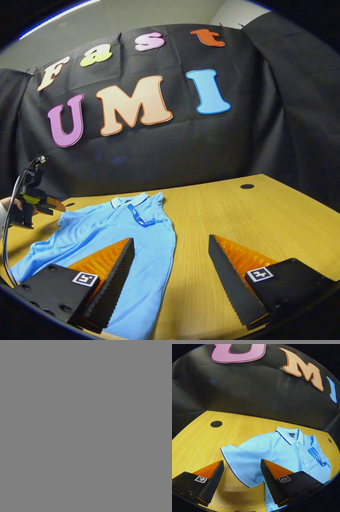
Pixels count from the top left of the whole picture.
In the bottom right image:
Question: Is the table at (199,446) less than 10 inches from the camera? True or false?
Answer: True.

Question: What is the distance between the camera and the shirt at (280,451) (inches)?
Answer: 9.3 inches.

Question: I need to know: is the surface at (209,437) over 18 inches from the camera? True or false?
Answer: False.

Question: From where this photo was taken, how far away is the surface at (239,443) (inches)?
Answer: 8.8 inches.

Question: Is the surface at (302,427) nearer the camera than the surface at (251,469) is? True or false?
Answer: False.

